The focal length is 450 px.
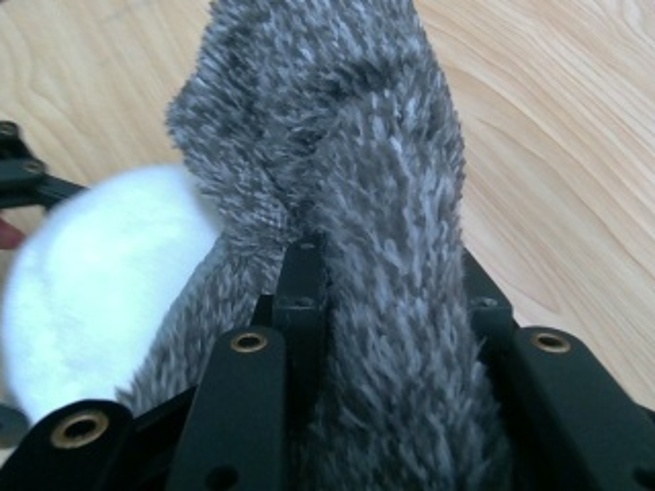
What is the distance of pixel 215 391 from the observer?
60 mm

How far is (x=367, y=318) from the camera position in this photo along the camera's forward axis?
0.243ft

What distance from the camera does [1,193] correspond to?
178 millimetres

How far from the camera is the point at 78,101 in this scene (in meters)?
0.294

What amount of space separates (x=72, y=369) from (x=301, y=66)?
0.108m

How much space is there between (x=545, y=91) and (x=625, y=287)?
121 mm

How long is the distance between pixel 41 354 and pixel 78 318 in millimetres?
15

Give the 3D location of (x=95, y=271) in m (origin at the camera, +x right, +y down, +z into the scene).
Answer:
(-0.072, 0.008, 0.139)

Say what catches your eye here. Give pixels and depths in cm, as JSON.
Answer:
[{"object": "cloth", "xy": [355, 134], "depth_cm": 8.7}]

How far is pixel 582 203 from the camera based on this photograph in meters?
0.232

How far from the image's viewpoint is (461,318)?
0.239ft

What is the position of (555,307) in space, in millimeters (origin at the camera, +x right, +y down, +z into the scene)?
(113, 31, 216)

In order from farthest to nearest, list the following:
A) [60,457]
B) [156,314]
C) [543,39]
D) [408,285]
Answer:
[543,39] → [156,314] → [408,285] → [60,457]

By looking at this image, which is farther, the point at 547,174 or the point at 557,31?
the point at 557,31

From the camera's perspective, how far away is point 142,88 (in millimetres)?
292

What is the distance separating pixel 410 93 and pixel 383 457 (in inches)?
2.60

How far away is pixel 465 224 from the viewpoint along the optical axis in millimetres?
236

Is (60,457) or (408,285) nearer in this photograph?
(60,457)
